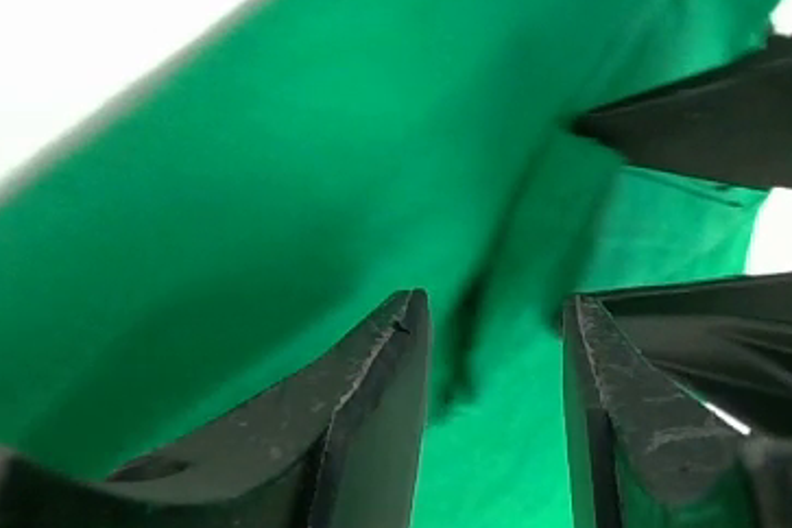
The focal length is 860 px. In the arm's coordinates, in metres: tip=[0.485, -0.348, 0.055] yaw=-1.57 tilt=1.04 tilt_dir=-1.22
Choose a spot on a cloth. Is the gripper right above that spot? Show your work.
Cloth: pixel (358, 142)
Spot straight below the gripper: (367, 258)
Gap right in the image ≈ 0.002 m
Gap up in the image ≈ 0.024 m
Image right, in the arm's axes = (cos(yaw), sin(yaw)) = (cos(-1.57), sin(-1.57)) = (0.001, -1.000)
Image up, in the arm's axes = (-sin(yaw), cos(yaw)) = (1.000, 0.001)
Move = gap right × image right + gap up × image up = 0.002 × (0.001, -1.000) + 0.024 × (1.000, 0.001) = (0.024, -0.002) m
Target = tip + move = (0.485, -0.348) + (0.024, -0.002) = (0.509, -0.350) m
Distance to move = √(0.024² + (-0.002)²) = 0.024 m
Lined up (within 0.02 m)? 0.024 ≥ 0.02, so no
